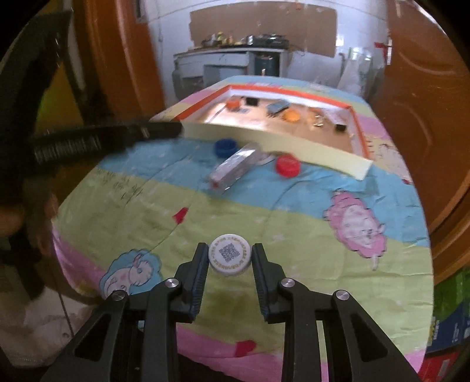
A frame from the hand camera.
Input: If a ripple spread out evenly in all directions from the camera, which object would it pass second, the white lid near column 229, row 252 or the red cap near column 288, row 164?
Output: the red cap
Input: A robot reported the white lid as the more distant object compared with the red cap near column 288, row 164. Was that report accurate?
Output: no
